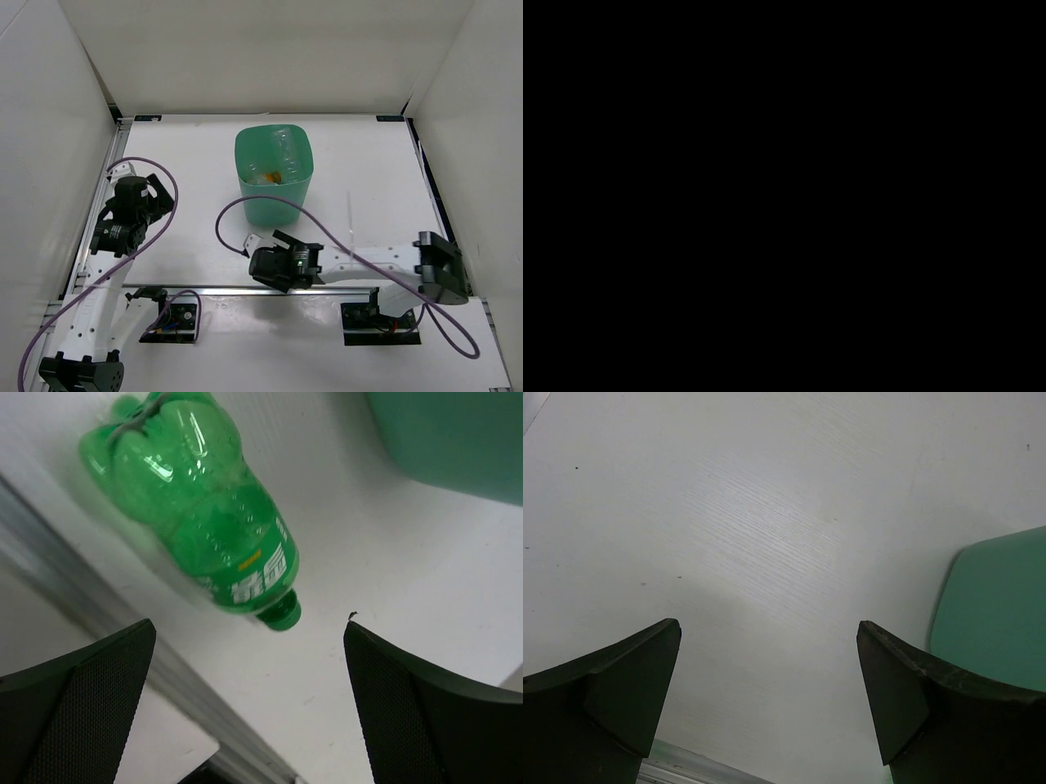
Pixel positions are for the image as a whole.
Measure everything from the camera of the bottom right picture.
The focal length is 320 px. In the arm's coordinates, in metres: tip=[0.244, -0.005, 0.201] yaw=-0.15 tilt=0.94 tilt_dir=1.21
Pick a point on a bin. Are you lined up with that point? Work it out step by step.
Bin: pixel (997, 613)
Going straight down, the gripper lands at: (723, 611)
Gap right in the picture ~ 0.249 m
Gap up in the picture ~ 0.000 m
Picture right, in the arm's axes = (cos(yaw), sin(yaw)) = (cos(-0.15), sin(-0.15)) = (0.989, -0.149)
Picture up, in the arm's axes = (-sin(yaw), cos(yaw)) = (0.149, 0.989)
Move = gap right * picture right + gap up * picture up = 0.249 * (0.989, -0.149) + 0.000 * (0.149, 0.989) = (0.246, -0.037) m
Target = tip + move = (0.244, -0.005) + (0.246, -0.037) = (0.490, -0.042) m
Length of the move = sqrt(0.246**2 + (-0.037)**2) = 0.249 m
Lined up (within 0.02 m)? 0.249 >= 0.02, so no
